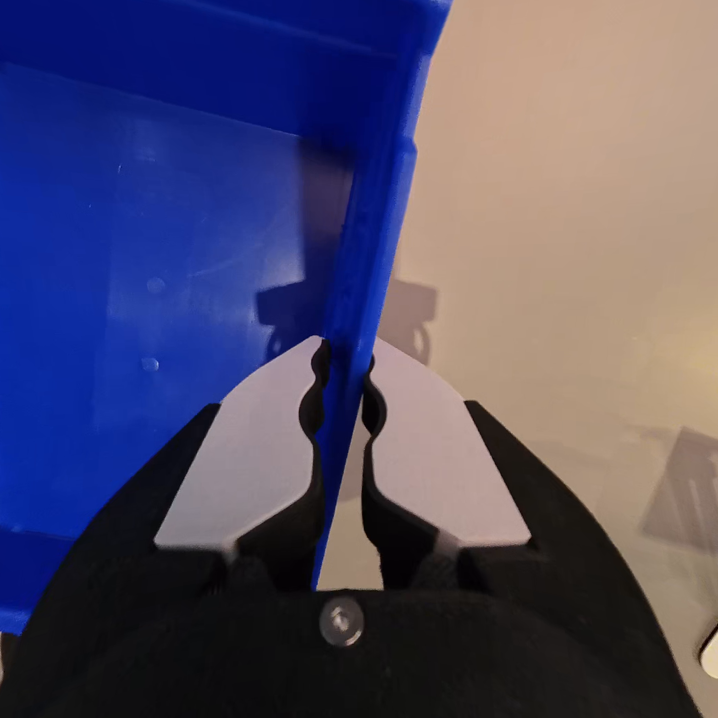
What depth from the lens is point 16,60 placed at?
0.158m

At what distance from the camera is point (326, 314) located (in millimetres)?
195

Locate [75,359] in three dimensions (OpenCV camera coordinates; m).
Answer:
(-0.158, 0.001, 0.199)

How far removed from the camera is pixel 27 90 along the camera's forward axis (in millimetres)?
164

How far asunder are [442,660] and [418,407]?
0.055m

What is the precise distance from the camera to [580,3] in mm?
174

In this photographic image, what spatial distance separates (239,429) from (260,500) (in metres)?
0.022

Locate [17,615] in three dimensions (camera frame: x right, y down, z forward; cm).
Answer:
(-17.7, 13.3, 18.2)

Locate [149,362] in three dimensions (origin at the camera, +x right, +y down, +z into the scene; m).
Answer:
(-0.118, 0.002, 0.202)

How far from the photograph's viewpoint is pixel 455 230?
0.647ft

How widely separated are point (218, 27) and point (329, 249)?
0.307 feet

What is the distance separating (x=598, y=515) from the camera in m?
0.285

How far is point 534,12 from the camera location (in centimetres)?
17.4

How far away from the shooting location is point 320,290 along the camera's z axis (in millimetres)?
197

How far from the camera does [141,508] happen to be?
68 millimetres

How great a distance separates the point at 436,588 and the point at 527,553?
18mm

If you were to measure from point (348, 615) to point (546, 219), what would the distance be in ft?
0.681

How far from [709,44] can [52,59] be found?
0.296 m
